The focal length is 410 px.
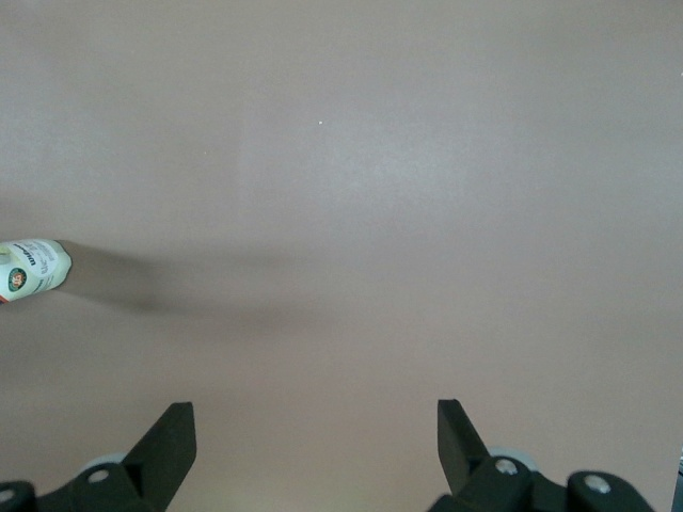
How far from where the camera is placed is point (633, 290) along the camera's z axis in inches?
25.70

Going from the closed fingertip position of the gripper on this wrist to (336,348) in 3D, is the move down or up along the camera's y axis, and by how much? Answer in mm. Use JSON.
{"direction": "down", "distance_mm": 79}

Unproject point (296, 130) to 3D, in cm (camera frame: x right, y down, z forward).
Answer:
(-6.8, -18.2, 59.0)

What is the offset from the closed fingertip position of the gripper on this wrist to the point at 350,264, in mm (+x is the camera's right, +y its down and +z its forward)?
(21, -50, 454)

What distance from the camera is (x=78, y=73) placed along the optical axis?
0.560 metres

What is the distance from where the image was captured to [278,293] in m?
0.616

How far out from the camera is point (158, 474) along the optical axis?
4.73 inches

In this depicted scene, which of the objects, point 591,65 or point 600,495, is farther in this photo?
point 591,65

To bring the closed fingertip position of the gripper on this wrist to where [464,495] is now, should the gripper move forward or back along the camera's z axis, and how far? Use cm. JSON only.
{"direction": "back", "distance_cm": 6.8}

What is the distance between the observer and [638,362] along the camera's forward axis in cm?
66.9

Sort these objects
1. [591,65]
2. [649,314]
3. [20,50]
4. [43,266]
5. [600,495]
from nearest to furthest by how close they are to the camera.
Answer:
1. [600,495]
2. [43,266]
3. [20,50]
4. [591,65]
5. [649,314]

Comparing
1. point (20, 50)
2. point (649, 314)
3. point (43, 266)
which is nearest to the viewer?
point (43, 266)

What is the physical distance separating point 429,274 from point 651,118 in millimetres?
411

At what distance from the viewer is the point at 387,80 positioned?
1.933ft

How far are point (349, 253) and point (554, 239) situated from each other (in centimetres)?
31.8

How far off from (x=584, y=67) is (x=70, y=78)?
731 mm

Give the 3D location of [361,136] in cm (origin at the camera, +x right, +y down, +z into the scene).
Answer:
(2.5, -17.6, 59.7)

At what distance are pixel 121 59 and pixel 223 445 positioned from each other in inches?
22.95

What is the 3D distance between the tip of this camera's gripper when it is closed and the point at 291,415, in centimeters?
51.7

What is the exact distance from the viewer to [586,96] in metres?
0.610

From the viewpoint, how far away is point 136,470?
0.372 feet

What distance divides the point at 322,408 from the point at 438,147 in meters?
0.433

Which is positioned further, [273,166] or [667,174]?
[667,174]

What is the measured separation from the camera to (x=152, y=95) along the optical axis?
0.570 metres

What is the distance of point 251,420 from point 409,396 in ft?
0.817

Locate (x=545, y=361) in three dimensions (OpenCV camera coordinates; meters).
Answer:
(0.324, 0.166, 0.659)
